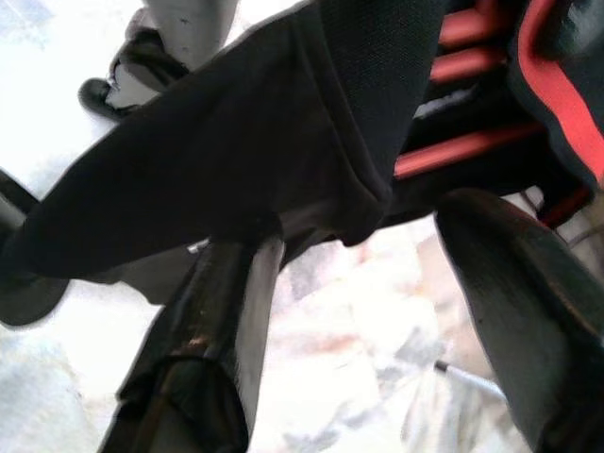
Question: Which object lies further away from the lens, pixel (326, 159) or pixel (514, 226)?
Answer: Pixel (326, 159).

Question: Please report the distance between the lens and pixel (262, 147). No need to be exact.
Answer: About 12cm.

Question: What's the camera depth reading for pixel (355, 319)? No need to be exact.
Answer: About 90cm.

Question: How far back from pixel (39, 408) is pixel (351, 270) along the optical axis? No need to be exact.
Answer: About 26cm.

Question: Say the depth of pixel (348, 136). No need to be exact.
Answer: About 11cm.

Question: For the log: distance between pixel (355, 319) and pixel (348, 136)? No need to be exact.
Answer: About 84cm.

